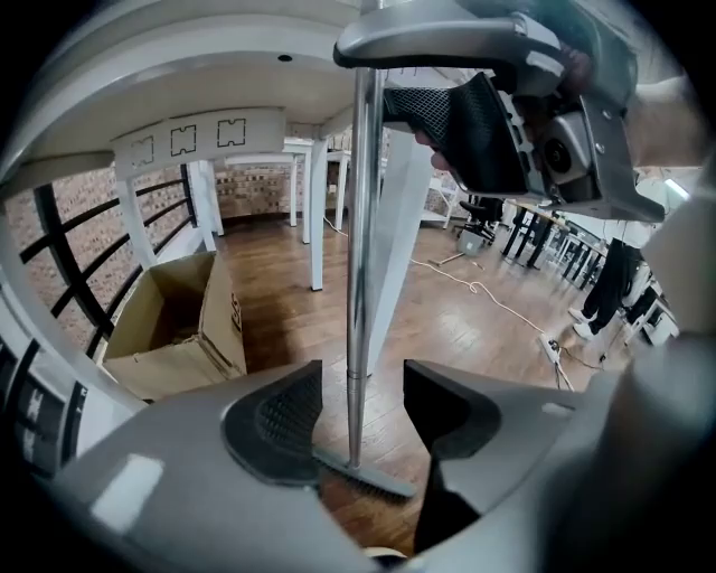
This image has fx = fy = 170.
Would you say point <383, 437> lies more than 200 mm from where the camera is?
Yep
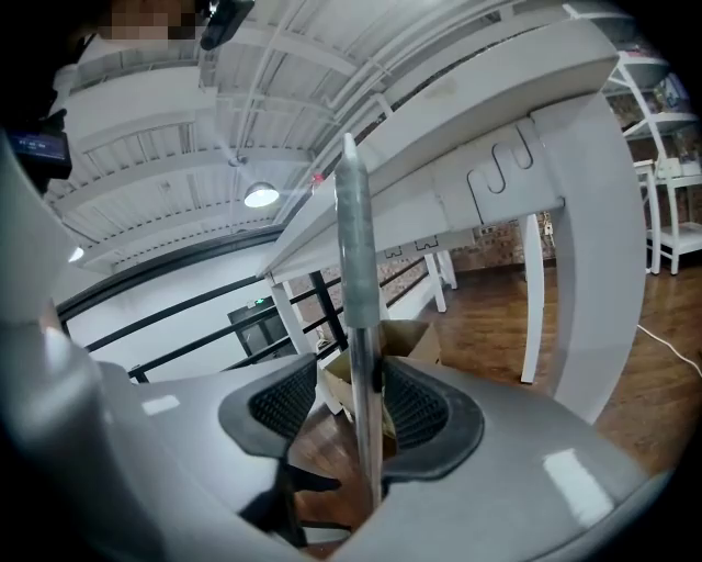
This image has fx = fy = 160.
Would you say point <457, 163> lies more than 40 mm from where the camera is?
Yep
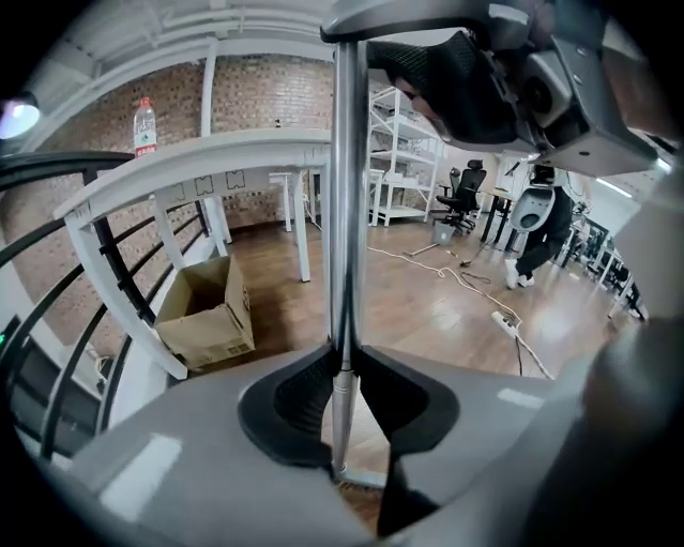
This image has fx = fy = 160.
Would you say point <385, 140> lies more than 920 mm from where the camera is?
Yep
